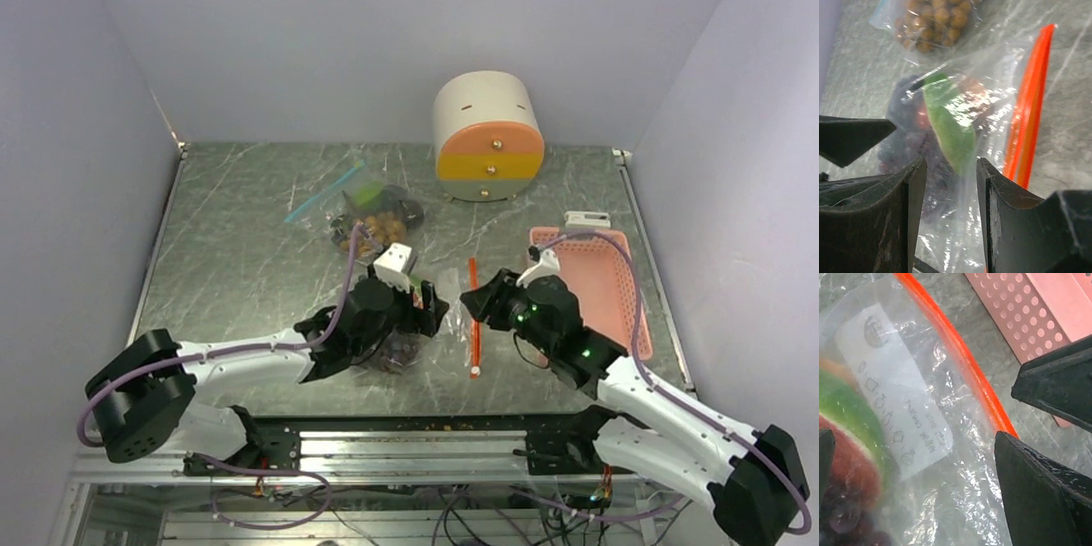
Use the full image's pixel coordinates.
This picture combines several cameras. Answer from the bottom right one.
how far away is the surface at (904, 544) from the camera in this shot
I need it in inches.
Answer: 10 inches
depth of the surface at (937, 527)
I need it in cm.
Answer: 28 centimeters
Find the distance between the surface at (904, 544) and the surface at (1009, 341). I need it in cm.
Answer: 25 centimeters
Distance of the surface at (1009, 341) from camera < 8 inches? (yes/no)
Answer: no
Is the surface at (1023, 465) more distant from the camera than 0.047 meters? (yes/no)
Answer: yes
